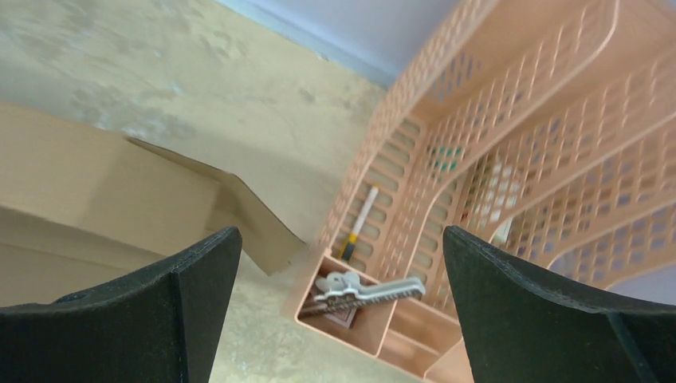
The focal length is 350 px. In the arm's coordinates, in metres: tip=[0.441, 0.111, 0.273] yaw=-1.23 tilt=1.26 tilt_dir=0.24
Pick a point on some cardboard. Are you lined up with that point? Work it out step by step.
Cardboard: at (111, 203)
Going straight down, the gripper lands at: (270, 286)
Error right in the picture ≈ -0.107 m
Error up in the picture ≈ 0.022 m
Picture right, in the arm's axes = (cos(yaw), sin(yaw)) = (cos(-1.23), sin(-1.23)) = (0.334, -0.942)
Picture up, in the arm's axes = (-sin(yaw), cos(yaw)) = (0.942, 0.334)
Move = error right · picture right + error up · picture up = -0.107 · (0.334, -0.942) + 0.022 · (0.942, 0.334) = (-0.015, 0.108) m
Goal = tip + move = (0.441, 0.111) + (-0.015, 0.108) = (0.426, 0.219) m
Distance to move = √((-0.015)² + 0.108²) = 0.109 m
Lined up (within 0.02 m)? 0.109 ≥ 0.02, so no
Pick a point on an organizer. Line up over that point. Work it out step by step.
Organizer: at (517, 149)
Going straight down, the gripper lands at: (270, 286)
Error right in the picture ≈ 0.276 m
Error up in the picture ≈ 0.163 m
Picture right, in the arm's axes = (cos(yaw), sin(yaw)) = (cos(-1.23), sin(-1.23)) = (0.334, -0.942)
Picture up, in the arm's axes = (-sin(yaw), cos(yaw)) = (0.942, 0.334)
Move = error right · picture right + error up · picture up = 0.276 · (0.334, -0.942) + 0.163 · (0.942, 0.334) = (0.246, -0.206) m
Goal = tip + move = (0.441, 0.111) + (0.246, -0.206) = (0.687, -0.095) m
Distance to move = √(0.246² + (-0.206)²) = 0.321 m
Lined up before the move (within 0.02 m)? 0.321 ≥ 0.02, so no
